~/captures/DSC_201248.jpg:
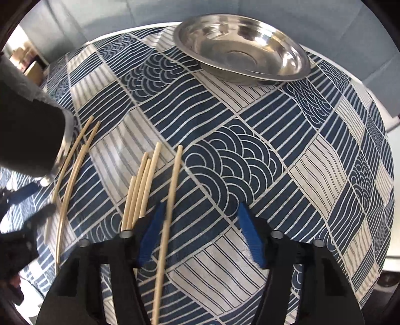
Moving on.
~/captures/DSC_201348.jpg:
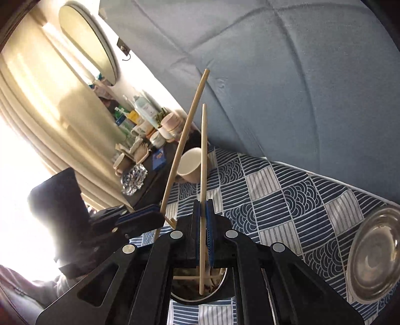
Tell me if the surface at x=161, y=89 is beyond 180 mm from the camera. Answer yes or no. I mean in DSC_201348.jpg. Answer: yes
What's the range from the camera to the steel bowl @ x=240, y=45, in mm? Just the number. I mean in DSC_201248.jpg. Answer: 170
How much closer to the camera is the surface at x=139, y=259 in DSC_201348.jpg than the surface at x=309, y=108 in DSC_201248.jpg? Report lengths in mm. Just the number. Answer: 86
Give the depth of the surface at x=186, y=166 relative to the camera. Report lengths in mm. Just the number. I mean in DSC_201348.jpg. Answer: 465
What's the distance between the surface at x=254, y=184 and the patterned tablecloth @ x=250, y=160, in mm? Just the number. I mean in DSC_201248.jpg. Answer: 22
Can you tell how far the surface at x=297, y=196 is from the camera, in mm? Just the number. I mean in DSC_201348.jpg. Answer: 273
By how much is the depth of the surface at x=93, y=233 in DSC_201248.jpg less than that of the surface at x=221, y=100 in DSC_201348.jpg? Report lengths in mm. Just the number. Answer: 187
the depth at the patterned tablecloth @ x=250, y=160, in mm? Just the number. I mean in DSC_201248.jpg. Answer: 133
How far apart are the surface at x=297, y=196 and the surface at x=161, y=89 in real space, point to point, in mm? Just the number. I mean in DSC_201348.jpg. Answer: 475
